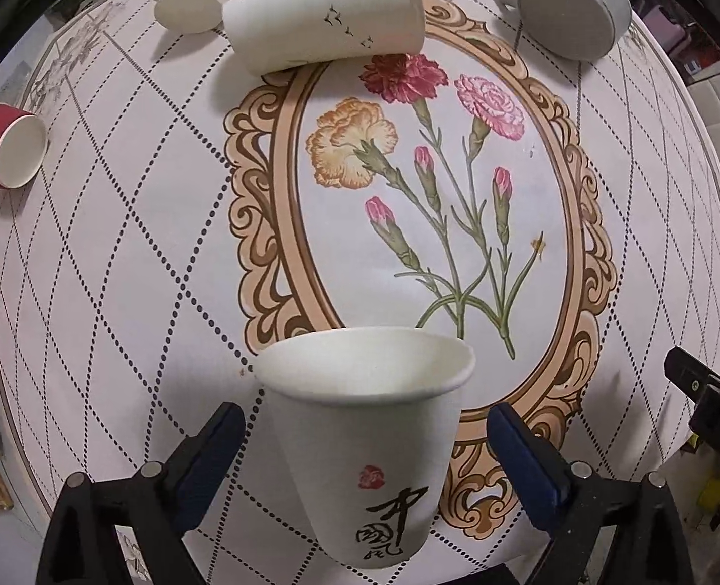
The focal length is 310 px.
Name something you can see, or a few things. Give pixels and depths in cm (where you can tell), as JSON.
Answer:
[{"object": "white paper cup", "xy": [366, 442], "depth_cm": 7.2}, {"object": "grey mug", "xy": [570, 12]}, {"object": "red paper cup", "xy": [2, 146]}]

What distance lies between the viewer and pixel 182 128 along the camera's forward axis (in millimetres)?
138

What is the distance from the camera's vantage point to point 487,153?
14.3 cm

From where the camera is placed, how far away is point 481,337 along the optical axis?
0.461ft

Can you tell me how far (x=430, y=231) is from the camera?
0.14 m

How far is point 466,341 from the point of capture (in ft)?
0.46

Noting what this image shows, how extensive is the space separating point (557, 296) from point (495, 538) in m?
0.16

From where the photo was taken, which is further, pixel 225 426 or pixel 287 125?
pixel 287 125

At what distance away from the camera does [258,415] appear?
136 mm

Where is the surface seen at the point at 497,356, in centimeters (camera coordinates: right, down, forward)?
(6.9, 3.1, 14.0)

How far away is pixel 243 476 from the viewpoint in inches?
5.31

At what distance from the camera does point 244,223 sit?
5.43 inches

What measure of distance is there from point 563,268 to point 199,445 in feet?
0.60

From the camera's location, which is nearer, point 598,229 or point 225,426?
point 225,426

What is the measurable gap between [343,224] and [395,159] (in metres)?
0.04

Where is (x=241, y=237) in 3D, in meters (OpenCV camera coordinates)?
(-0.056, -0.027, 0.138)

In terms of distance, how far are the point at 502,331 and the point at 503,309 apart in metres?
0.01

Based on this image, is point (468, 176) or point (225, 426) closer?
point (225, 426)
